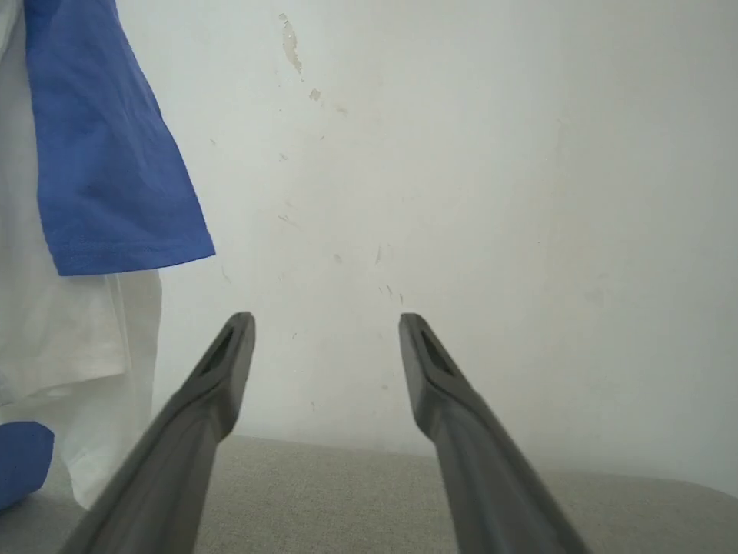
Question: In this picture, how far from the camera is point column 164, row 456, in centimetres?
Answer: 6.5 centimetres

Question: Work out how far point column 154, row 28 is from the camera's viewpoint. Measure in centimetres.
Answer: 54.9 centimetres

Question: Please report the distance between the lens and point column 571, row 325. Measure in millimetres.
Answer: 535 millimetres

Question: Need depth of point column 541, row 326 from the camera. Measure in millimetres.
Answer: 541 millimetres

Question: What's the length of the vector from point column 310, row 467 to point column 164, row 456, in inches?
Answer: 16.9 inches

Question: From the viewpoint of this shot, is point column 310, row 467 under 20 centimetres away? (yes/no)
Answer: no

